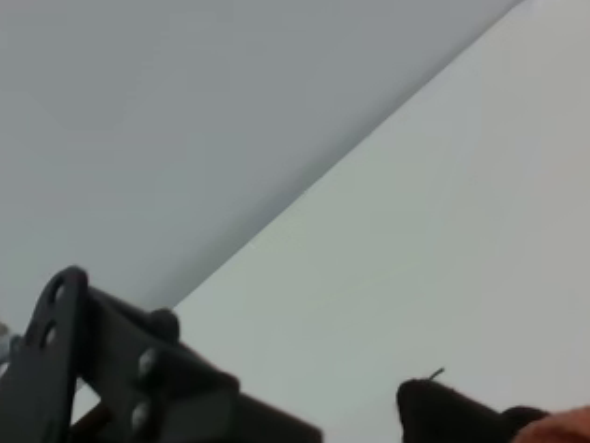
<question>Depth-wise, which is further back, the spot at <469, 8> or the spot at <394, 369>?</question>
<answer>the spot at <469, 8></answer>
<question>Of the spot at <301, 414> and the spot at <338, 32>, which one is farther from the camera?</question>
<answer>the spot at <338, 32></answer>
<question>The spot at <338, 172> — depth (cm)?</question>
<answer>71.0 cm</answer>
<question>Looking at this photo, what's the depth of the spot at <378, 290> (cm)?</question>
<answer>60.4 cm</answer>
